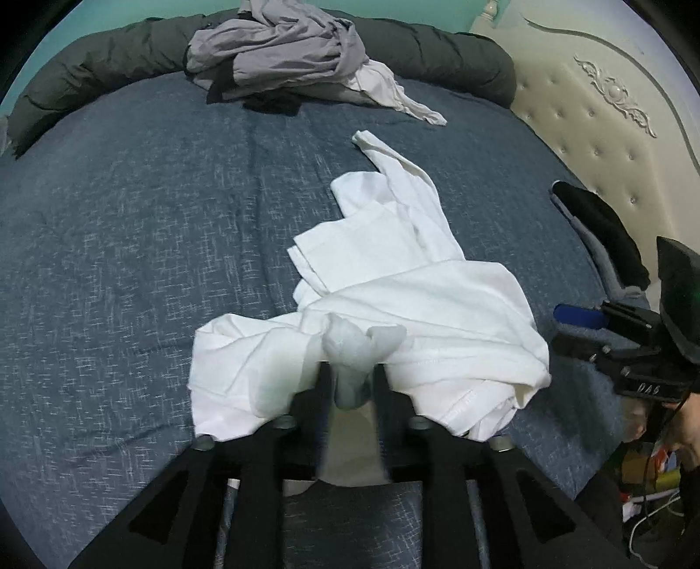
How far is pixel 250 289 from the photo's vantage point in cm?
23.0

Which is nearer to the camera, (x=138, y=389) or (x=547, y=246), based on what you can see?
(x=138, y=389)

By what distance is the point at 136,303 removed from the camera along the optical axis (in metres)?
0.195

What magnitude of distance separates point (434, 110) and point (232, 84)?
45.9 cm

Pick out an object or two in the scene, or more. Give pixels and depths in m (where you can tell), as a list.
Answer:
- rolled dark duvet [110,66]
- dark garment [600,232]
- cream tufted headboard [613,131]
- crumpled white shirt [438,307]
- blue bedspread [131,219]: 0.225 m

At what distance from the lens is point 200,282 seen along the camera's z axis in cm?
22.3

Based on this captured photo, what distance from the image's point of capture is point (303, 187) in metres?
0.307

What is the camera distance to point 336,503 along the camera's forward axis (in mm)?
161

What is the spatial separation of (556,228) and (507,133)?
1.289 ft

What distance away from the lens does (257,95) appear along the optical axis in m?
0.361

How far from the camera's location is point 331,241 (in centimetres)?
25.1

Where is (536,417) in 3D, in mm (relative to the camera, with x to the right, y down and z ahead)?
(203, 133, 222)

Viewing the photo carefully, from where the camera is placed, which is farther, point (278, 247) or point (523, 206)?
point (523, 206)

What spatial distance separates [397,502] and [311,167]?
0.379 metres

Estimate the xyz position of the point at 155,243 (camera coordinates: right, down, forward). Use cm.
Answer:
(-20.5, -5.5, 22.4)

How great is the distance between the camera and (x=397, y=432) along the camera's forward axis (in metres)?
0.077

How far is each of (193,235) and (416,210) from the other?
24.9cm

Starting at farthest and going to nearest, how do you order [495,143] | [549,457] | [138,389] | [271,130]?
[495,143]
[271,130]
[549,457]
[138,389]
